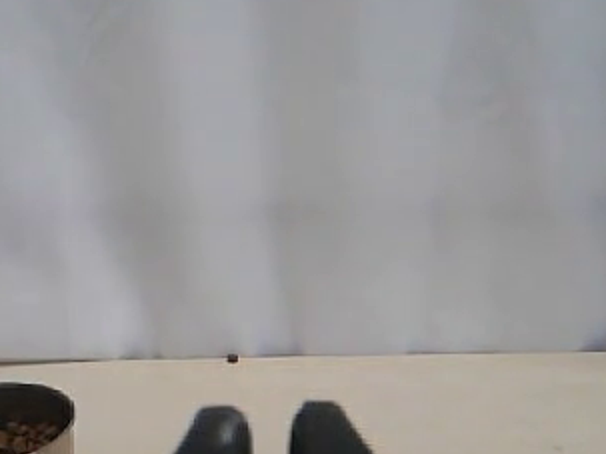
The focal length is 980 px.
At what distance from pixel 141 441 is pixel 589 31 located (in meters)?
0.40

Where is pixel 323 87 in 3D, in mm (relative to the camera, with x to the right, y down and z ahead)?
(13, -95, 675)

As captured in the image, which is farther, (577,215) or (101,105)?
(577,215)

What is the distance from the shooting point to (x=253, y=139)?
68.3 cm

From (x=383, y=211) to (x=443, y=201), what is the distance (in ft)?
0.14

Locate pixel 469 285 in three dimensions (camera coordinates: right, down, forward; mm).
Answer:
(121, 43, 732)

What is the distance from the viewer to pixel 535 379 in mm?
697

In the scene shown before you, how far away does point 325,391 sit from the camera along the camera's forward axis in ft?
2.22

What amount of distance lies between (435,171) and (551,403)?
0.574 feet

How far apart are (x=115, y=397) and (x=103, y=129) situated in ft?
0.60

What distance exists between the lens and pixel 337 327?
73.2 centimetres

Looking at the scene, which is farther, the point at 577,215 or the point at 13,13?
the point at 577,215

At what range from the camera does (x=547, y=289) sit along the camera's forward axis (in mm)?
738

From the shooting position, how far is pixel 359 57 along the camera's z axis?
2.199ft

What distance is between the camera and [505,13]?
2.199 feet

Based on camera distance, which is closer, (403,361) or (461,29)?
(461,29)

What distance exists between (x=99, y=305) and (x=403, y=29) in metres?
0.29

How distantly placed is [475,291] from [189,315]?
21.1cm

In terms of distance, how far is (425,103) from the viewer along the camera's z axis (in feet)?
2.25

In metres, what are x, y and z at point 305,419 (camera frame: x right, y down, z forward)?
(0.000, 0.022, 0.113)

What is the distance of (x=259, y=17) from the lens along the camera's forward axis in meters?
0.66
